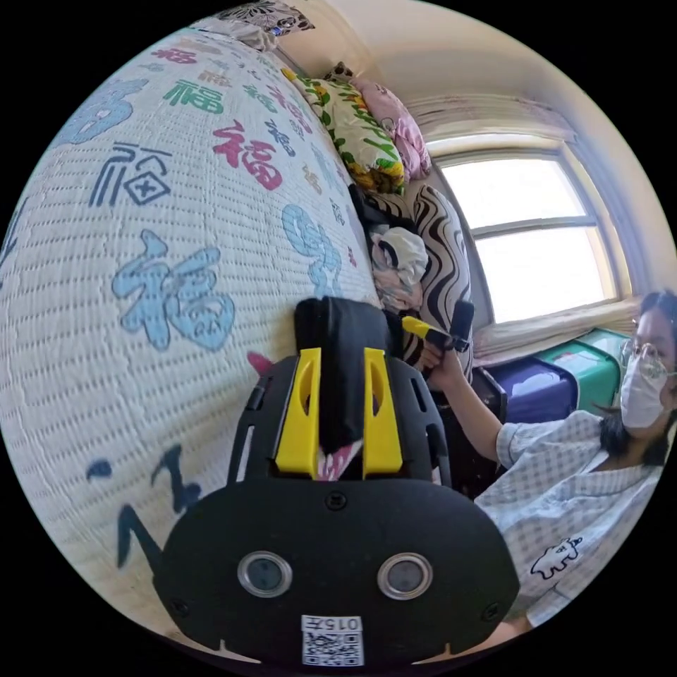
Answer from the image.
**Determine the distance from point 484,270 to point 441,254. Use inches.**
31 inches

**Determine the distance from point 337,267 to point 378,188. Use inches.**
38 inches

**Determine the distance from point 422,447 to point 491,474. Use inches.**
36 inches

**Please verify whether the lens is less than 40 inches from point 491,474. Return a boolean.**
True

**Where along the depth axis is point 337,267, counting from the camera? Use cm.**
Somewhere near 33 centimetres.

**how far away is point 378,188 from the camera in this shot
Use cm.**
Close to 90 centimetres.

